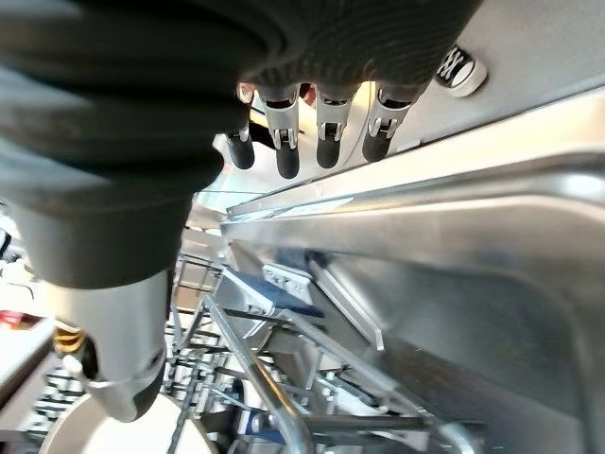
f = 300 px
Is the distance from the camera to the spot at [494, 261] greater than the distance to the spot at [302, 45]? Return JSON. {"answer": true}
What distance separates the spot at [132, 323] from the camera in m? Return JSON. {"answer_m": 0.080}
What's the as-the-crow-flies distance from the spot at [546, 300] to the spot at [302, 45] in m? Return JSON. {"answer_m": 0.137}
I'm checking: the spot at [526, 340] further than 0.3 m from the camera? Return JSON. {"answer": false}
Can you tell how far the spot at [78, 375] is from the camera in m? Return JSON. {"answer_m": 0.084}
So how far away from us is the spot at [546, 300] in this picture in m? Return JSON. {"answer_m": 0.123}
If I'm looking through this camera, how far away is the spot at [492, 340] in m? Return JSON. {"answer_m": 0.162}
